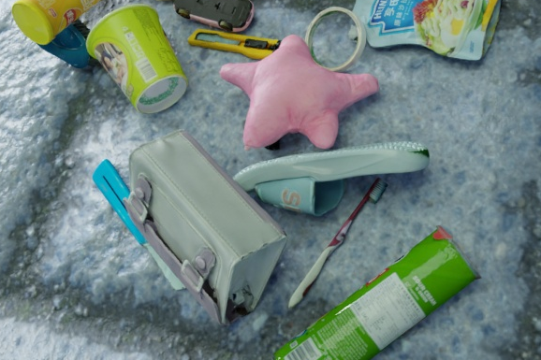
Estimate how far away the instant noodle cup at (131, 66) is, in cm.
117.5
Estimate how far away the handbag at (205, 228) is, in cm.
100.6
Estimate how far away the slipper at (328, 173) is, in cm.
100.6
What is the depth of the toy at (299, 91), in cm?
107.3
